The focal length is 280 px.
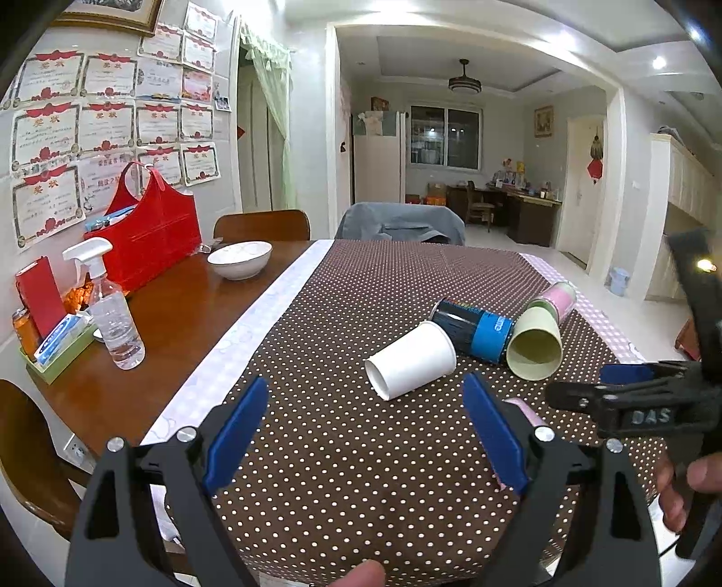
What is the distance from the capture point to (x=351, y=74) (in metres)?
2.96

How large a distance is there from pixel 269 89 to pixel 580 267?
3923mm

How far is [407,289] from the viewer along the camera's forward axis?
562 mm

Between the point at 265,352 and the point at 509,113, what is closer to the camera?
the point at 265,352

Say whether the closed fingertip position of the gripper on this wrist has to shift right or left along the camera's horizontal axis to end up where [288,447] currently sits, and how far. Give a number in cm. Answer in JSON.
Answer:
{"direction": "left", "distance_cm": 7.6}

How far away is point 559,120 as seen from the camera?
8.894ft

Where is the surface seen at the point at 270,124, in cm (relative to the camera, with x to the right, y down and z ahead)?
(-80.5, -155.3, 195.9)

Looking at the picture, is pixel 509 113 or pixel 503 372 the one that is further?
pixel 509 113

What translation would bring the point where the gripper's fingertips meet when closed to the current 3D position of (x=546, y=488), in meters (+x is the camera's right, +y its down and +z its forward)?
(0.048, 0.013, -0.083)

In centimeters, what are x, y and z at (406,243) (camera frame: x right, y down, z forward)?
(13.5, -18.7, 84.6)

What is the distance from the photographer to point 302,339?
1.356ft

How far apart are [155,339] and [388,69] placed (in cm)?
477.2

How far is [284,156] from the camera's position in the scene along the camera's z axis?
2082 mm

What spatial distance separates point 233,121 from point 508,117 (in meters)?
4.90

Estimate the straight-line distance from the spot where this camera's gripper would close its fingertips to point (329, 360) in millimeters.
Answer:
251

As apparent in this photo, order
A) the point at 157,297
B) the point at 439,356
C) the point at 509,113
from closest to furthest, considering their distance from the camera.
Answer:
the point at 439,356 → the point at 157,297 → the point at 509,113

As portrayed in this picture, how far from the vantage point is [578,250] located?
3.07m

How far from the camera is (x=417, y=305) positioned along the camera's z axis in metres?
0.51

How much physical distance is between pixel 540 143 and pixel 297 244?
476.8cm

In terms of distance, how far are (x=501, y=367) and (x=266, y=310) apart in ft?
1.32

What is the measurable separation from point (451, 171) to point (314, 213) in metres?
3.37

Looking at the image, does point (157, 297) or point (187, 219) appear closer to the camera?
point (157, 297)

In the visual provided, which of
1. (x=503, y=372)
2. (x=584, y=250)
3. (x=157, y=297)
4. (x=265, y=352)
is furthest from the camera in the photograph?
(x=584, y=250)

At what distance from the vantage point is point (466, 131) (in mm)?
4144

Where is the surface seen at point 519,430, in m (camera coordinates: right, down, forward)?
(0.051, 0.041, 0.073)

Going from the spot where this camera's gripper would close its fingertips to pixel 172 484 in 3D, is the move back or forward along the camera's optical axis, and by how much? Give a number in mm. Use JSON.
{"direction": "back", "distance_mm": 82}

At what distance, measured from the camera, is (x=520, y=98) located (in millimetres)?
3345
